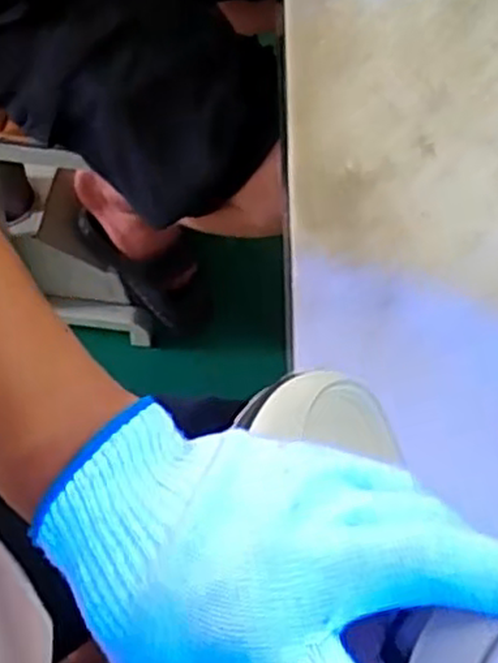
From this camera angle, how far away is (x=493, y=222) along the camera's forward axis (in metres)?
0.49

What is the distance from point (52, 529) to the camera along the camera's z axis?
0.30 meters

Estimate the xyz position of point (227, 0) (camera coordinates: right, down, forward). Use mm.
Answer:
(-28, -433, 983)

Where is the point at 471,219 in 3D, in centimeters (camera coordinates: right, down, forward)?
(14.2, -7.2, 49.2)

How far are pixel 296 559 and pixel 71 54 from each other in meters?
0.59

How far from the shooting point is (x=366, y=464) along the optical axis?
11.71 inches

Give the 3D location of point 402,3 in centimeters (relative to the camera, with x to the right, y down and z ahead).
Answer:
(11.9, -25.5, 58.5)

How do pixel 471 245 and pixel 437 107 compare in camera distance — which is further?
pixel 437 107

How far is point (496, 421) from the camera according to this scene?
1.426 ft

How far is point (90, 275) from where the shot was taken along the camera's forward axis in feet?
3.74

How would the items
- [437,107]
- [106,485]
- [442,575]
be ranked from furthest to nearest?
[437,107]
[106,485]
[442,575]

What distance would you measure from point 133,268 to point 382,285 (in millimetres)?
727

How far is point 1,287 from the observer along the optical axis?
31.6 centimetres

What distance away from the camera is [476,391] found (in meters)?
0.44

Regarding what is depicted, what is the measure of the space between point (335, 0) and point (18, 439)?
17.24 inches

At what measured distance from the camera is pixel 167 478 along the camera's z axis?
0.30 meters

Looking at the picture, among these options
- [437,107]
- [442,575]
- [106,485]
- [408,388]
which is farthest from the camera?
[437,107]

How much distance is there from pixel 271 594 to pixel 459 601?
5.9cm

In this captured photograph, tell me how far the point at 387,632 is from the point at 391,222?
276mm

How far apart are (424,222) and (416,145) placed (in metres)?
0.07

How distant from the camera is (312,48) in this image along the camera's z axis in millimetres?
554

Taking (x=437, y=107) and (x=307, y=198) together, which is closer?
(x=307, y=198)

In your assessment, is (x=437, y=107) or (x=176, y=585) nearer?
(x=176, y=585)
